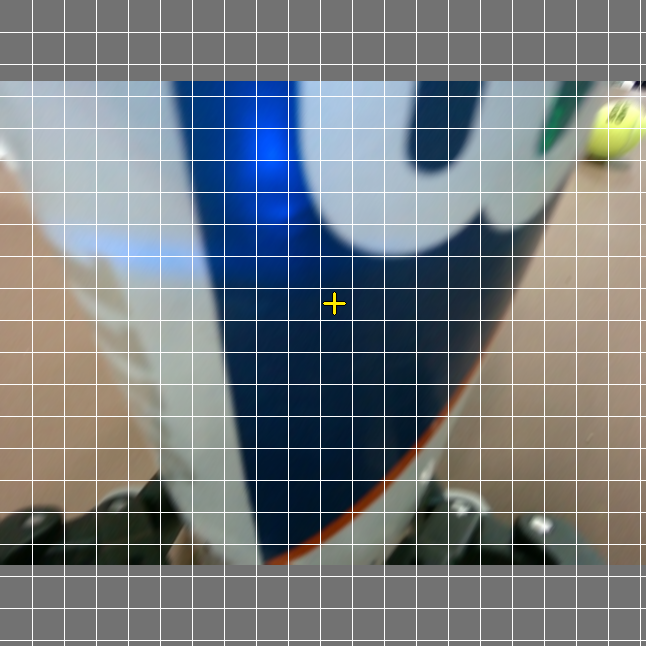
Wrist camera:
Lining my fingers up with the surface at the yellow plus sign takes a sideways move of 12 mm to the right.
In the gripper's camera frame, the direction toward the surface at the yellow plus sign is up.
